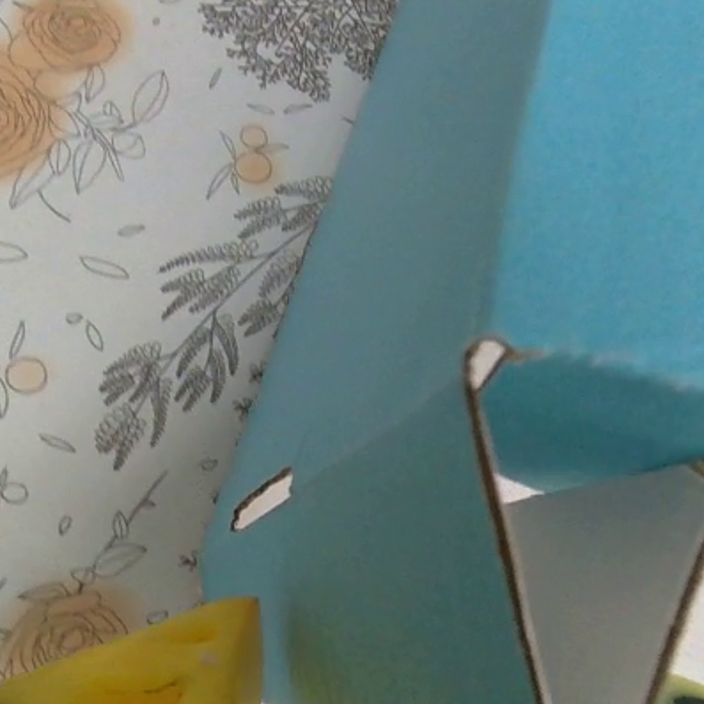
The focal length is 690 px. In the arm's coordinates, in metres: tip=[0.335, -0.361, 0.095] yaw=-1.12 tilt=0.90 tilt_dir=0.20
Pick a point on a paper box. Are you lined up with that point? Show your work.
Paper box: at (584, 284)
Going straight down, the gripper lands at: (336, 628)
Gap right in the picture ≈ 0.002 m
Gap up in the picture ≈ 0.021 m
Picture right, in the arm's axes = (cos(yaw), sin(yaw)) = (cos(-1.12), sin(-1.12)) = (0.436, -0.900)
Picture up, in the arm's axes = (-sin(yaw), cos(yaw)) = (0.900, 0.436)
Move = gap right * picture right + gap up * picture up = 0.002 * (0.436, -0.900) + 0.021 * (0.900, 0.436) = (0.020, 0.007) m
New position = tip + move = (0.335, -0.361) + (0.020, 0.007) = (0.355, -0.354) m
Distance to move = sqrt(0.020^2 + 0.007^2) = 0.021 m
Lined up (within 0.02 m)? 0.021 >= 0.02, so no
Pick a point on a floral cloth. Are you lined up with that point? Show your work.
Floral cloth: at (43, 165)
Going straight down, the gripper lands at: (336, 628)
Gap right in the picture ≈ -0.060 m
Gap up in the picture ≈ 0.122 m
Picture right, in the arm's axes = (cos(yaw), sin(yaw)) = (cos(-1.12), sin(-1.12)) = (0.436, -0.900)
Picture up, in the arm's axes = (-sin(yaw), cos(yaw)) = (0.900, 0.436)
Move = gap right * picture right + gap up * picture up = -0.060 * (0.436, -0.900) + 0.122 * (0.900, 0.436) = (0.084, 0.107) m
New position = tip + move = (0.335, -0.361) + (0.084, 0.107) = (0.419, -0.254) m
Distance to move = sqrt(0.084^2 + 0.107^2) = 0.136 m
Lined up (within 0.02 m)? 0.136 >= 0.02, so no
